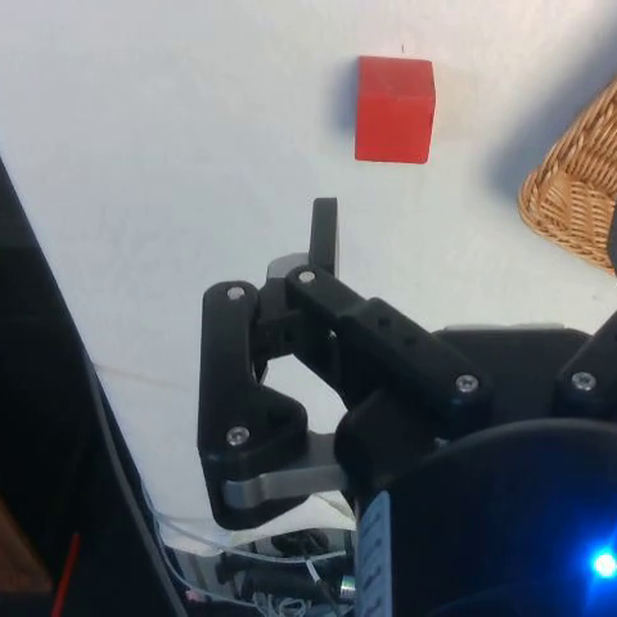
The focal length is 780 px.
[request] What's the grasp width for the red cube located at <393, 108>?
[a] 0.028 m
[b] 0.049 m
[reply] b
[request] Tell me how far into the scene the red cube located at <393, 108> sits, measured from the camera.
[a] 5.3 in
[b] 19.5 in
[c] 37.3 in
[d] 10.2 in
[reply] b
